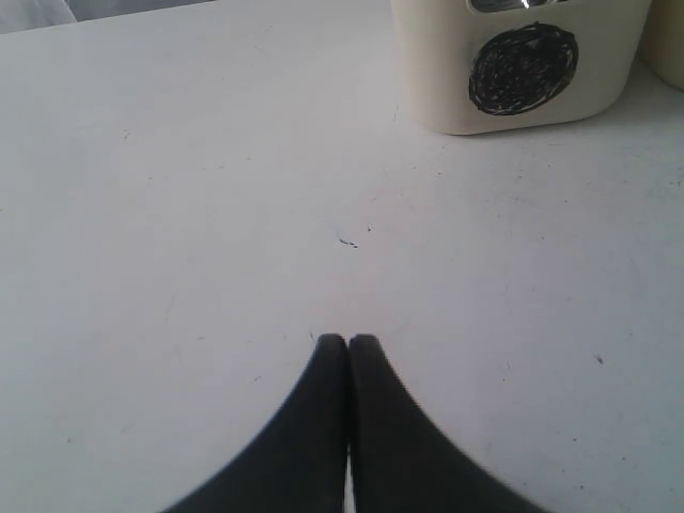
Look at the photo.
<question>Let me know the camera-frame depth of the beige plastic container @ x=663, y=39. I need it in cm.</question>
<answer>36.3 centimetres</answer>
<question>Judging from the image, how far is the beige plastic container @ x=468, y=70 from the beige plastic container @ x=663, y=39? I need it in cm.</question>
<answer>14.7 centimetres</answer>
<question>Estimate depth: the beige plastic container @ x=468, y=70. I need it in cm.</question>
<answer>33.0 centimetres</answer>
